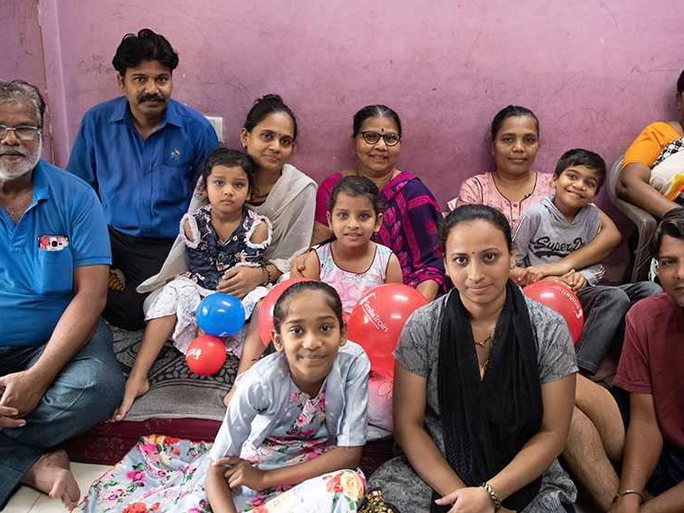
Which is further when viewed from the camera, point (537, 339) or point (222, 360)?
point (222, 360)

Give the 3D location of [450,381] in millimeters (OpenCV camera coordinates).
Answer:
(338, 391, 1924)

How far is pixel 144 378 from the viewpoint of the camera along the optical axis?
2.60m

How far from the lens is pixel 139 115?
3099mm

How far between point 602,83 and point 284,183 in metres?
1.90

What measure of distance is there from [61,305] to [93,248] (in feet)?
0.83

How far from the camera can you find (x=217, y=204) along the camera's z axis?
2.87 meters

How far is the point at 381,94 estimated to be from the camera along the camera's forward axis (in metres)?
3.53

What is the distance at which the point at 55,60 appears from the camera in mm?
3513

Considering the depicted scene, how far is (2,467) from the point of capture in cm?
223

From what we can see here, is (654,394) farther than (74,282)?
No

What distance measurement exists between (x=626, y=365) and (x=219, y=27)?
2690 millimetres

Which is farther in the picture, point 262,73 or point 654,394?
point 262,73

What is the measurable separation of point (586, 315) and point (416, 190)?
1.05m

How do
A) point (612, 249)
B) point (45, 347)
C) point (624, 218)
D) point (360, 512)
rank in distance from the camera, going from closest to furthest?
point (360, 512) → point (45, 347) → point (612, 249) → point (624, 218)

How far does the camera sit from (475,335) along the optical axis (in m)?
1.94

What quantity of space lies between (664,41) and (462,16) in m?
1.14

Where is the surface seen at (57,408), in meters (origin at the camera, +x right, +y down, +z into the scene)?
(-1.03, 0.55, 2.28)

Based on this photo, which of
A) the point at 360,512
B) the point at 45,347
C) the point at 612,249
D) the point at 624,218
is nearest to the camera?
the point at 360,512

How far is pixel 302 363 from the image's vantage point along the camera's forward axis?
1843mm

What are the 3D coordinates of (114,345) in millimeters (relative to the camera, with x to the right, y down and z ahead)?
(-1050, 413, 2891)

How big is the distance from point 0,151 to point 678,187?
10.2 ft

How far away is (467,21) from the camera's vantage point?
3376mm
